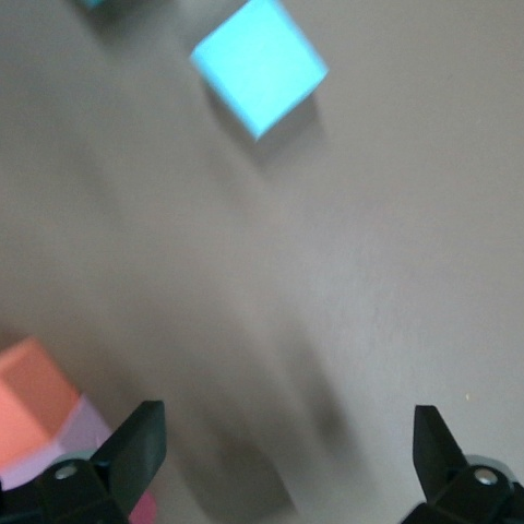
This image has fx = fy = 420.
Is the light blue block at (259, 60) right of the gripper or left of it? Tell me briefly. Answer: Confirmed: left.
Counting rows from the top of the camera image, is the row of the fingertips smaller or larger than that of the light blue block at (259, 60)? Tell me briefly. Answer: The row number is larger for the fingertips.
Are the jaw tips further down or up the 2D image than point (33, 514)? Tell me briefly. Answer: The jaw tips are further up in the 2D image.
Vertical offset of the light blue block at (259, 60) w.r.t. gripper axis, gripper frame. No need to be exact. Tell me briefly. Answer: Nudge it 18 centimetres up.
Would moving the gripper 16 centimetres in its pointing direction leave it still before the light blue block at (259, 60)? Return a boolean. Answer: false
